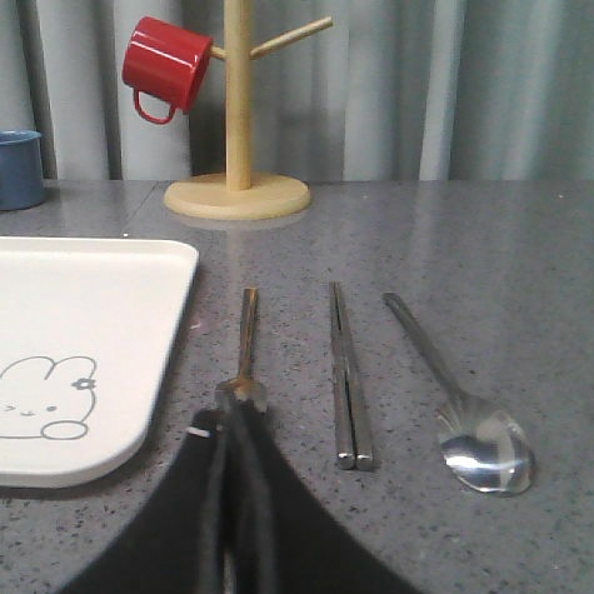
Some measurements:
Suppose someone exchanges the positions of the spoon @ (469, 430) and the silver fork @ (246, 332); where would the silver fork @ (246, 332) sit relative to the spoon @ (469, 430) in the photo, left or right? -> right
If the hand sits mid-frame, which side of it, left or right, has more room to spare because of the spoon @ (469, 430)? -> left
